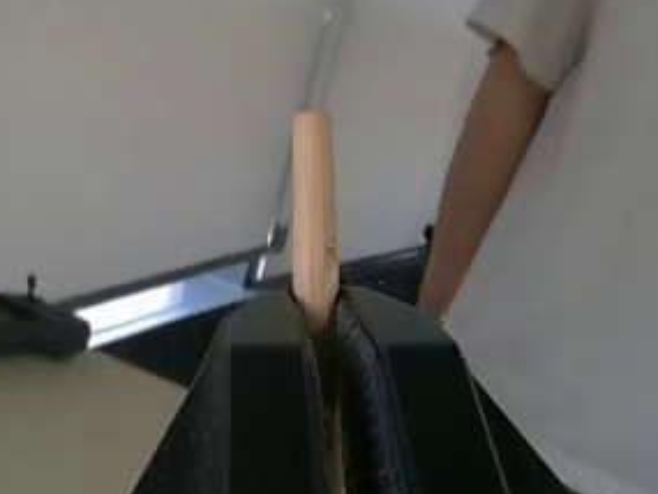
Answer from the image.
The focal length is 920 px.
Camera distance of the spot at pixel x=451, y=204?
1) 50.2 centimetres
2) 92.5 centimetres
2
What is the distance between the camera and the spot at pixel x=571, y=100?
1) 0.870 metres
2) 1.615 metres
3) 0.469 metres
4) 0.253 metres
1
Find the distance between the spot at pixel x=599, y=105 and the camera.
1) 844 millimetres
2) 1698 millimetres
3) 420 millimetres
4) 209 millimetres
1
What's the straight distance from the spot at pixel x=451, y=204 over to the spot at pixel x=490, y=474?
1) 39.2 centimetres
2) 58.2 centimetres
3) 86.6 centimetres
3
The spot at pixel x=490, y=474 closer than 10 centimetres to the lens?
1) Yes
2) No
1
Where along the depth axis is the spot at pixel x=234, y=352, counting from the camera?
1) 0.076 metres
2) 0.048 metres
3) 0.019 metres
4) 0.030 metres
1
